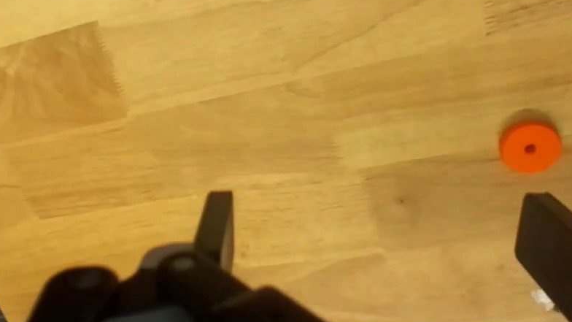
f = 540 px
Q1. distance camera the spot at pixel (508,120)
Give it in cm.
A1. 36.7 cm

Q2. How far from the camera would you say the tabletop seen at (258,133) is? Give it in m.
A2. 0.407 m

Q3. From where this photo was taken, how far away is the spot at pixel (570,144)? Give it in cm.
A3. 36.7 cm

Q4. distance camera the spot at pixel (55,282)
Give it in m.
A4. 0.106 m

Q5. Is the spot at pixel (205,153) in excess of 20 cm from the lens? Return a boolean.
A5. true

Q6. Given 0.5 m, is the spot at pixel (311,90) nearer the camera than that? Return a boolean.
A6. true

